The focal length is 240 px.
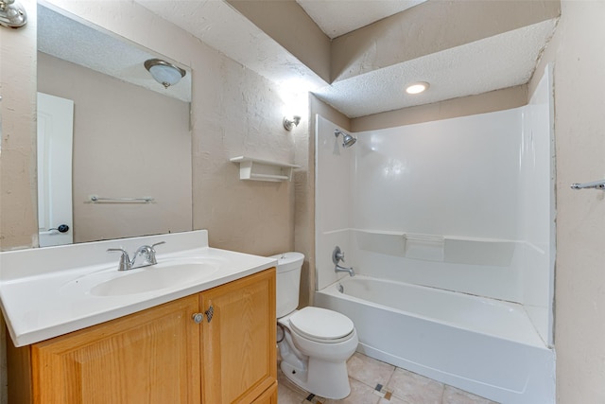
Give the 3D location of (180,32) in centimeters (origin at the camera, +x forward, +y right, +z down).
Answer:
(131, -67, -92)

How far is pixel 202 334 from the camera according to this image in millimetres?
794

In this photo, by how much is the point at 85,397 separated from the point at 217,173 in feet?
3.68

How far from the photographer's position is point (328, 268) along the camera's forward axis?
2215 millimetres

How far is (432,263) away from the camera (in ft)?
7.27

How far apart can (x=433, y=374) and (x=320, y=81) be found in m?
2.21

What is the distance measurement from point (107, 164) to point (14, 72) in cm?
39

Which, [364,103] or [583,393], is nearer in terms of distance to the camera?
[583,393]

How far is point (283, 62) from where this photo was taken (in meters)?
1.62

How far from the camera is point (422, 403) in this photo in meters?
1.42

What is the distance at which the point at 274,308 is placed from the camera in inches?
42.5

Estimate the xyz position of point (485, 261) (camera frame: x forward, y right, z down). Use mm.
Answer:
(1998, 1521, 495)

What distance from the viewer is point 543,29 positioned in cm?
126

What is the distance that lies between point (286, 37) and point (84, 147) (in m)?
1.22

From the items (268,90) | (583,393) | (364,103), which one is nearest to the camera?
(583,393)

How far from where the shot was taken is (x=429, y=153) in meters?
2.26

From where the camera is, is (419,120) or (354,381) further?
(419,120)

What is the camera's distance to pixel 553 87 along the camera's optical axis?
51.4 inches

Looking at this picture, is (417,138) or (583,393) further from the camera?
(417,138)

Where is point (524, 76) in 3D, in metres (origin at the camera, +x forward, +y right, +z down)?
(1.75, 1.62, -0.92)

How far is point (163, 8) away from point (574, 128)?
6.62ft

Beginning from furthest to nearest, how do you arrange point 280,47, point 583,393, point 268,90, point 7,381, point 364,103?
point 364,103, point 268,90, point 280,47, point 583,393, point 7,381

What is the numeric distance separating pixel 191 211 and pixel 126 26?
36.4 inches
